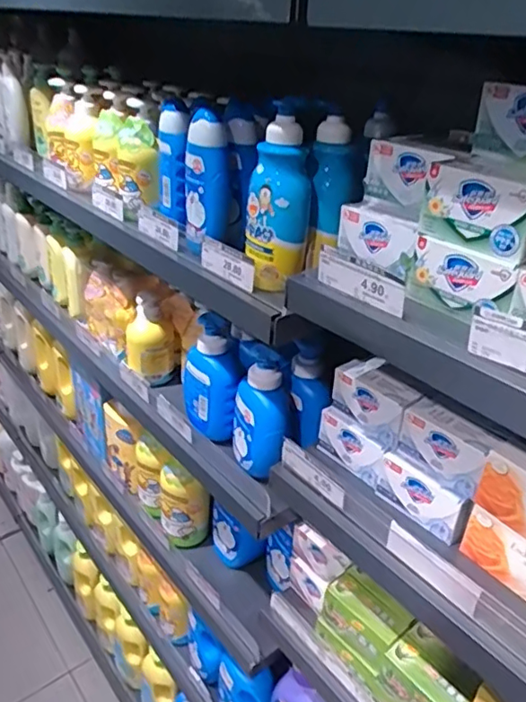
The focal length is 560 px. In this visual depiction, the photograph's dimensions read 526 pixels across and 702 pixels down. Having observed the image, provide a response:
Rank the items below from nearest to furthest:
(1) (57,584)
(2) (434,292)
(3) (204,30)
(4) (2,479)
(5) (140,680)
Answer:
(2) (434,292)
(3) (204,30)
(5) (140,680)
(1) (57,584)
(4) (2,479)

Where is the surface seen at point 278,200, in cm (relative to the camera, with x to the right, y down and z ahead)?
(1.6, -15.5, 58.0)

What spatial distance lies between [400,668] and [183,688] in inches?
30.89

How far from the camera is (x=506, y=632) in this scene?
0.500 metres

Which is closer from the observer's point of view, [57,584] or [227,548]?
[227,548]

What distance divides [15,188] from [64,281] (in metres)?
0.319

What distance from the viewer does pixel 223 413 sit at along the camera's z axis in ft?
2.692

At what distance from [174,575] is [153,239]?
2.178 ft

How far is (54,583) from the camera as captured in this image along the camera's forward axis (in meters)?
1.795

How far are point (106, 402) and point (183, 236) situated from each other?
55.1cm

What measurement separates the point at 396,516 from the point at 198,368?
360 millimetres

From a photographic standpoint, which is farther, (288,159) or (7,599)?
(7,599)

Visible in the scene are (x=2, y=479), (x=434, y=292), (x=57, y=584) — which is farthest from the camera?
(x=2, y=479)

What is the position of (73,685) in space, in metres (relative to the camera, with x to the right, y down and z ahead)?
(-0.527, 0.928, 1.563)

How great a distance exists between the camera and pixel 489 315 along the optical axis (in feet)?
1.356

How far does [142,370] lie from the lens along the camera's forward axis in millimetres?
959

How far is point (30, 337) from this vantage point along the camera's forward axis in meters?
1.444

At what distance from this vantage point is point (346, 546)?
676 millimetres

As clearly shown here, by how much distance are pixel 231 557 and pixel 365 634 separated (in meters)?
0.396

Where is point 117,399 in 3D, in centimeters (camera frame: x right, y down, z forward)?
(-29.1, 9.6, 112.2)

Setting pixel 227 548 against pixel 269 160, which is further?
pixel 227 548

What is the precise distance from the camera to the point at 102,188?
86.7 cm

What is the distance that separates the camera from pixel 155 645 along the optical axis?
1.309 meters
